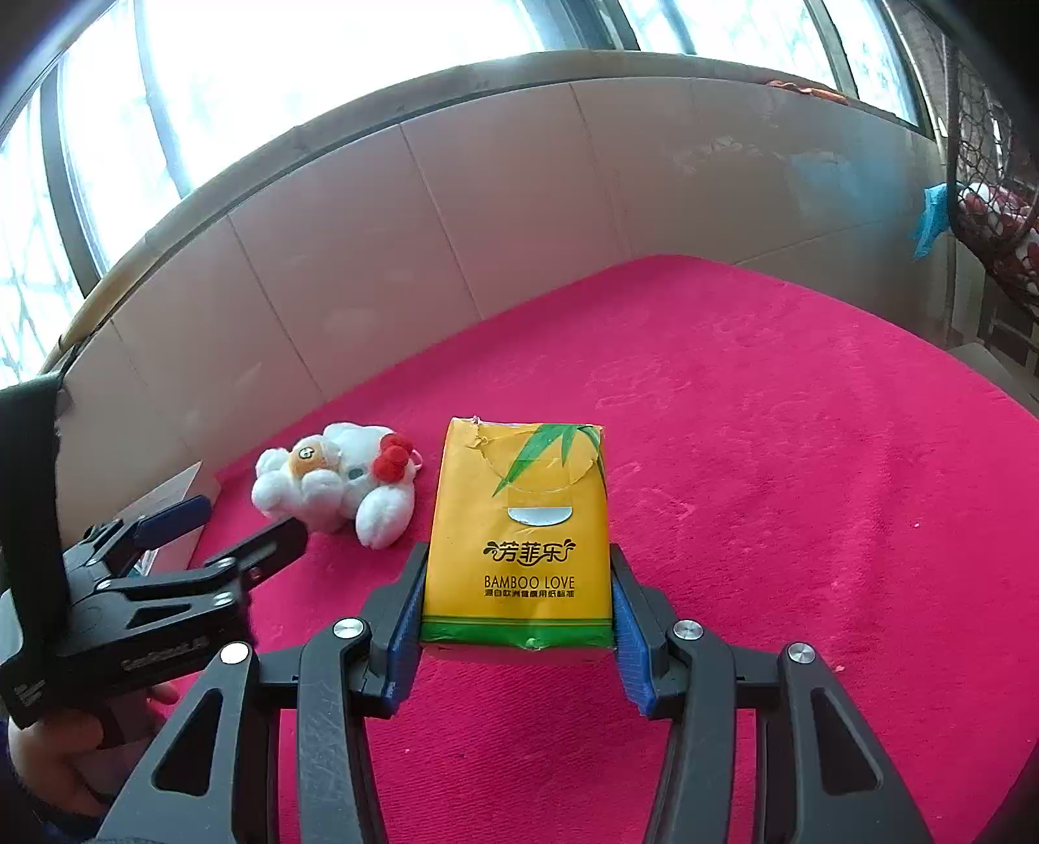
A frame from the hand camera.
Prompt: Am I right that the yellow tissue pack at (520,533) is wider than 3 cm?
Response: Yes

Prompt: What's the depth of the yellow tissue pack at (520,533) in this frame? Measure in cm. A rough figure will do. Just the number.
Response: 10

